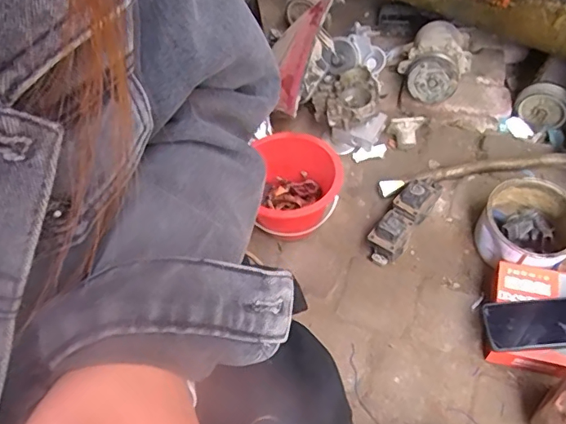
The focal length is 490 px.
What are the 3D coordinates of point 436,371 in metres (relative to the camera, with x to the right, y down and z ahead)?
(0.235, 0.244, 0.743)

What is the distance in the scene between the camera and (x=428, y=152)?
95.5 centimetres

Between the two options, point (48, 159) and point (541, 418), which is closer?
point (48, 159)

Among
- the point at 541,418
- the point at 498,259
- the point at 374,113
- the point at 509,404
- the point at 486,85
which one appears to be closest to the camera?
the point at 541,418

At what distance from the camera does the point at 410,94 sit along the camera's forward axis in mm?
989

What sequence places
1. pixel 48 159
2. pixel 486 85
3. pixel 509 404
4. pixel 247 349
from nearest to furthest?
pixel 48 159 < pixel 247 349 < pixel 509 404 < pixel 486 85

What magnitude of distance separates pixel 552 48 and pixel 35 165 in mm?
961

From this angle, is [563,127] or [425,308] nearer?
[425,308]

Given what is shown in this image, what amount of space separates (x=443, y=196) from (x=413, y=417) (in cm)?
39.9

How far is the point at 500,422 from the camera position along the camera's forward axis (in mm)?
696

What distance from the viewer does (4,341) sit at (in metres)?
0.20

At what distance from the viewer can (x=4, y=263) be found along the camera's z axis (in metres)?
0.19

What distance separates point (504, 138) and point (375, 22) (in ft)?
1.36

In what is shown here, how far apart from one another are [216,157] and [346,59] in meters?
0.74

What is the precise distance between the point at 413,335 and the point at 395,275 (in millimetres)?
108

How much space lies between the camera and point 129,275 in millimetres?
232

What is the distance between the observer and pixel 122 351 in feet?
0.70

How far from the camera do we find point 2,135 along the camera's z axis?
16.9cm

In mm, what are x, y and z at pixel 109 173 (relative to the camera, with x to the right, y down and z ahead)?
(-83, -19, 244)

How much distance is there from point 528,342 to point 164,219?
0.62 meters

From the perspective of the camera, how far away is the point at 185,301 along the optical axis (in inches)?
9.35

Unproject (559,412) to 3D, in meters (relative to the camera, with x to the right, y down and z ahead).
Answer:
(0.351, 0.255, 0.610)
